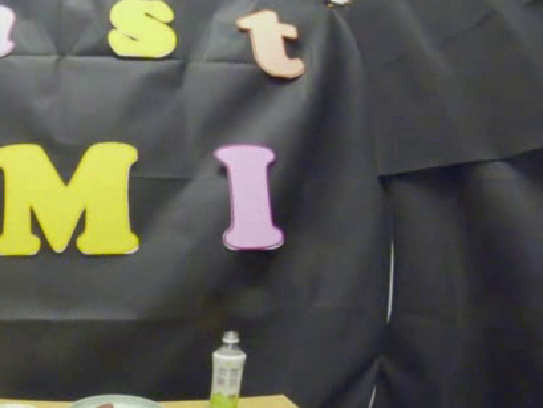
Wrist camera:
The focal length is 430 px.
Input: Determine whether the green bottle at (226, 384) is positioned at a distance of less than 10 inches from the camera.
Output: No.
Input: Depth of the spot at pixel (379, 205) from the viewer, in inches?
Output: 48
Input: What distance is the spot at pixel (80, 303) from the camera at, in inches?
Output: 35
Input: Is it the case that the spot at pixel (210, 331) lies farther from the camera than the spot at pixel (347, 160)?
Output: No.
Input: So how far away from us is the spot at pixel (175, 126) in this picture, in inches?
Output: 42
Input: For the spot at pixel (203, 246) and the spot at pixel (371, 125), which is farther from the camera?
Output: spot at pixel (371, 125)
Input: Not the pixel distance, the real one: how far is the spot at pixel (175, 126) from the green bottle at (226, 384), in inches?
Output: 28
